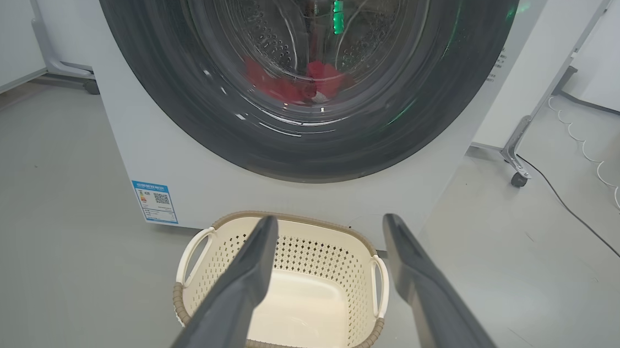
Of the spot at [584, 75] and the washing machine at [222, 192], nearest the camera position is the washing machine at [222, 192].
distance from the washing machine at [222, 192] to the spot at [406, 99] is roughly 35cm
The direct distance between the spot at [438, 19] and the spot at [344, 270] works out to 40cm.
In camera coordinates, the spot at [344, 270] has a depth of 47cm.
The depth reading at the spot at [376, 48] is 41cm.
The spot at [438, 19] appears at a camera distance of 32cm.
